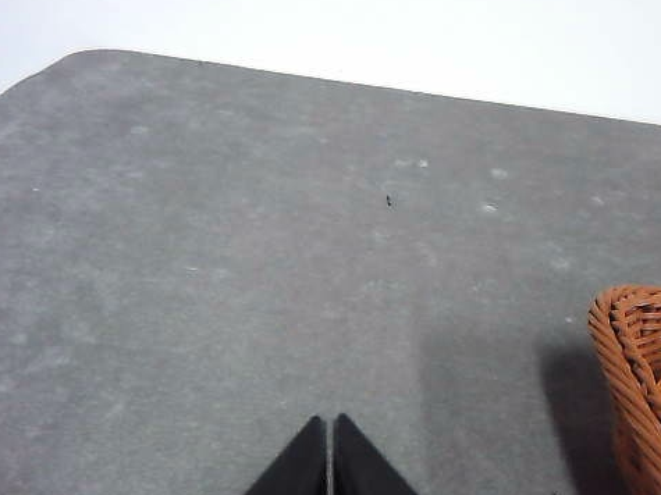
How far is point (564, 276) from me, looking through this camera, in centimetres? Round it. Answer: Roughly 42 cm.
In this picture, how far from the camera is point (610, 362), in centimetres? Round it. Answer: It's roughly 24 cm from the lens.
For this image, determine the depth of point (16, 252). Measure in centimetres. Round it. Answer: Looks like 37 cm.
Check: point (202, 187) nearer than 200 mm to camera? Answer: no
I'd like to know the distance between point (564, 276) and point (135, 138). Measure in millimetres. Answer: Somewhere around 355 mm.
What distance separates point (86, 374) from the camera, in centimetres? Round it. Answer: Roughly 29 cm.
